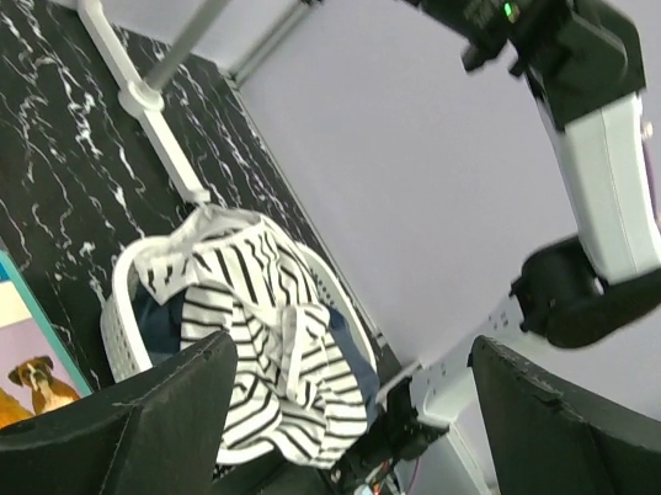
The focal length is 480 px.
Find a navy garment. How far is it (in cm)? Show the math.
Position in the image: (364, 373)
Edges: (335, 309), (377, 411)
Span in pixels = sqrt((377 - 335)^2 + (411 - 309)^2) = 110 px
True span: about 14.3 cm
Depth = focal length * true span / span in pixels = 480 * 14.3 / 110 = 62.4 cm
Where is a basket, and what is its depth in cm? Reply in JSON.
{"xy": [127, 352], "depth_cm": 43.0}
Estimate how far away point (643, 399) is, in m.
0.81
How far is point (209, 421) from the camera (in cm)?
11.6
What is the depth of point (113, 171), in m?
0.61
